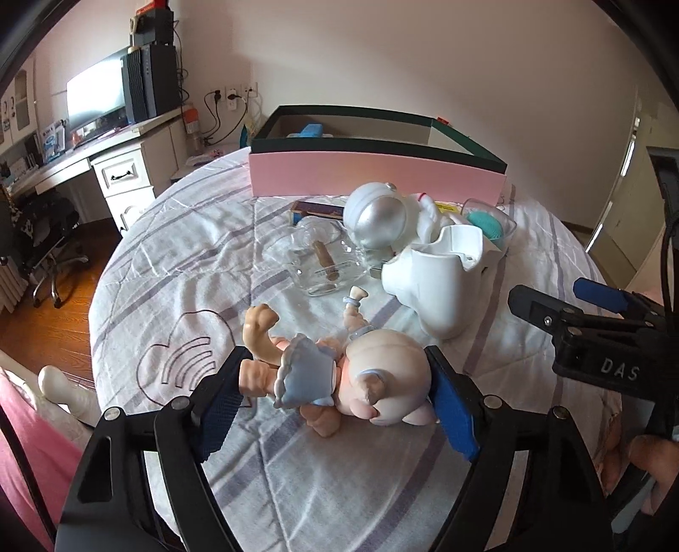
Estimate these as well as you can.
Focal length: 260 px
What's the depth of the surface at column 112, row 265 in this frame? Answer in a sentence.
The camera sees the surface at column 112, row 265 at a depth of 0.159 meters.
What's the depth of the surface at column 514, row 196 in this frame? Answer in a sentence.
The camera sees the surface at column 514, row 196 at a depth of 0.291 meters.
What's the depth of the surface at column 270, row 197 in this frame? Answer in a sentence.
The camera sees the surface at column 270, row 197 at a depth of 0.239 meters.
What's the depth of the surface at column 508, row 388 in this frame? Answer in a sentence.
The camera sees the surface at column 508, row 388 at a depth of 0.110 meters.
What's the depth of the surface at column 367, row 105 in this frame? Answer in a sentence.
The camera sees the surface at column 367, row 105 at a depth of 1.132 meters.
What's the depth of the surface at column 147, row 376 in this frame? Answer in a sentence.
The camera sees the surface at column 147, row 376 at a depth of 0.103 meters.
